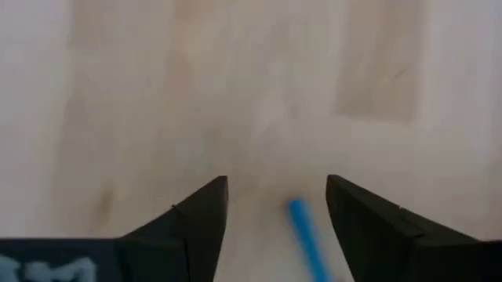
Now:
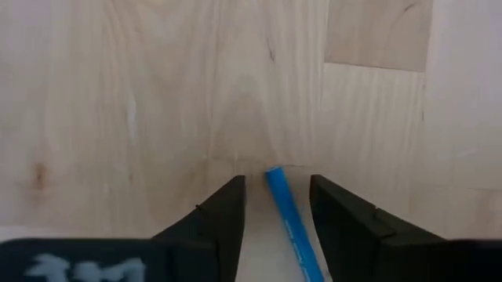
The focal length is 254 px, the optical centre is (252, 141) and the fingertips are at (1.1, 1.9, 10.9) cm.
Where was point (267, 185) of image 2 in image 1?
[288, 215]
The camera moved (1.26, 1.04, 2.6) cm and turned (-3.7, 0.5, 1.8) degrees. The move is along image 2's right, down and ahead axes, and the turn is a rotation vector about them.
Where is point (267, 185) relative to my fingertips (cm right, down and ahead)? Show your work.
Same point in image 1: (288, 215)
Lens distortion: small
Corrected for the turn = (288, 215) rotated by (3.7, -0.5, -1.8) degrees = (287, 196)
Shift in x = 287 − 267 = 20 px
Pixels from centre = 287 − 252 = 35 px
Depth = (focal length × move right − pixels from centre × move ahead) / shift = (254 × 1.26 − 35 × 2.6) / 20 = (320.04 − 91) / 20 = 229.04 / 20 = 11.5 cm
Right of the camera = (x − centre x) × depth / focal length = (267 − 252) × 11.5 / 254 = 0.7 cm
Down from the camera = (y − centre y) × depth / focal length = (185 − 141) × 11.5 / 254 = 2.0 cm
Offset = (right, down, depth) − fingertips = (0.7, 2.0, 11.5) − (1.1, 1.9, 10.9) = (-0.4, 0.1, 0.6) cm
Between the fingers? yes
